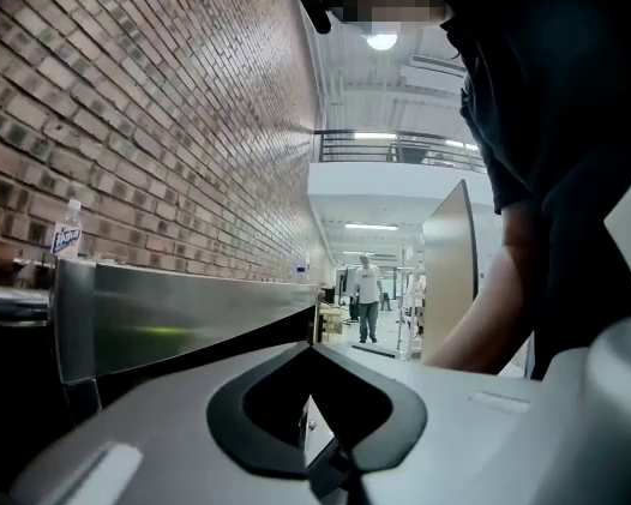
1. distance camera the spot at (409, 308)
It's roughly 2.93 metres from the lens.
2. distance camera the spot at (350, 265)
It's roughly 5.27 metres from the lens.
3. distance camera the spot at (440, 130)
It's roughly 3.79 metres from the lens.
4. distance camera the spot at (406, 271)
It's roughly 3.30 metres from the lens.
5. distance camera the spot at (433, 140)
It's roughly 2.83 metres from the lens.
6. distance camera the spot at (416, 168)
It's roughly 2.57 metres from the lens.
